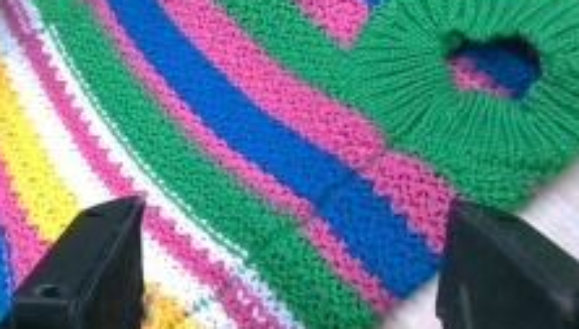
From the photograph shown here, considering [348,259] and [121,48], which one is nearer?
[348,259]

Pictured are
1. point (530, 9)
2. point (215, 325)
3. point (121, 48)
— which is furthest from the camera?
point (121, 48)

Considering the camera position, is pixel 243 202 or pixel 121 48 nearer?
pixel 243 202

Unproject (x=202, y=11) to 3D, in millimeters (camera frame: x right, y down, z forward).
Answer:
(-27, -46, 171)

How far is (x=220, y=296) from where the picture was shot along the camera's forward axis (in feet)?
0.432

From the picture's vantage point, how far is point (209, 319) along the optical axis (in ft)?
0.423

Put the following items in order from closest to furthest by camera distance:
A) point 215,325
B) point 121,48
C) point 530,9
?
1. point 215,325
2. point 530,9
3. point 121,48

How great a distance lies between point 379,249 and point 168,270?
5.1 cm

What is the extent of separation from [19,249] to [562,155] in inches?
5.41

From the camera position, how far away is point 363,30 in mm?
163

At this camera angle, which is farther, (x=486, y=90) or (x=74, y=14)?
(x=74, y=14)

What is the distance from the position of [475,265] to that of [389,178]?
5.2 centimetres

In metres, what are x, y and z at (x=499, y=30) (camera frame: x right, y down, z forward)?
(0.052, -0.033, 0.148)

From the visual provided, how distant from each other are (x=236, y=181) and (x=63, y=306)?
84 millimetres

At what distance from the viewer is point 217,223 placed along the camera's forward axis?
0.141 meters

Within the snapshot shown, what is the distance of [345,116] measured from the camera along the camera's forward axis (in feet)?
0.484

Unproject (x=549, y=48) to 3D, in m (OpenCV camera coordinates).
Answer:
(0.060, -0.027, 0.140)

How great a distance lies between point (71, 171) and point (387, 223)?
8.7cm

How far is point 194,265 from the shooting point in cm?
13.7

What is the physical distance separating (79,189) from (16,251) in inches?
0.93

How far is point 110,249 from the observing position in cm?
7.8

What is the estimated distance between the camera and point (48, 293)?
65 mm

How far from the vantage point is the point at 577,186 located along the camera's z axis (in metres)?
0.141
